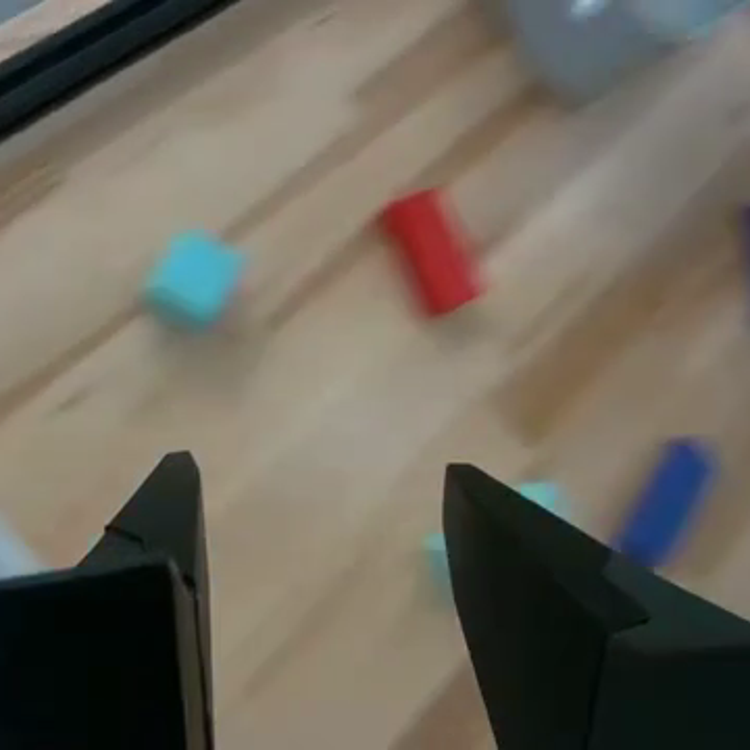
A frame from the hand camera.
- If detections are sorted by top-left-origin y in ascending order, which comes first, the blue block at column 676, row 490 or the red block at column 419, row 226?
- the red block
- If I tell someone standing where the camera is to look right of the blue block at column 676, row 490 to find the red block at column 419, row 226, is that correct advice?
- no
- A cursor meant for the blue block at column 676, row 490 was placed on the red block at column 419, row 226 by mistake. Which direction, as seen in this photo, corrects it: left or right?
- right
